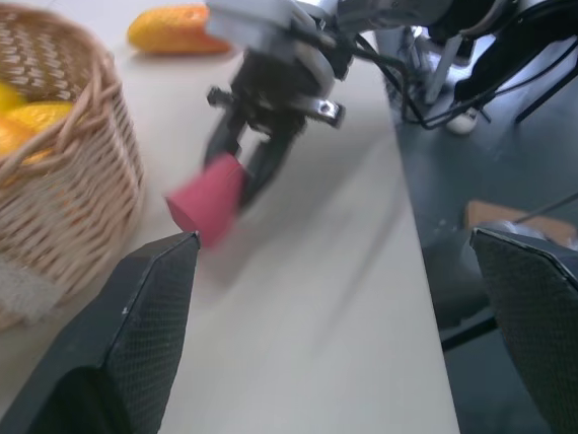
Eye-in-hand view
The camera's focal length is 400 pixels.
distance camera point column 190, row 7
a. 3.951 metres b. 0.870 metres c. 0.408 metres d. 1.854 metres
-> c
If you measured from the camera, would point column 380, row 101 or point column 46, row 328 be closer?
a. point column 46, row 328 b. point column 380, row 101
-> a
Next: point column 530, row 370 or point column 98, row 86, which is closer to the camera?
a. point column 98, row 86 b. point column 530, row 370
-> b
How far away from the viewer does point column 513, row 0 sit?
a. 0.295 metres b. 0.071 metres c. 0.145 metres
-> a
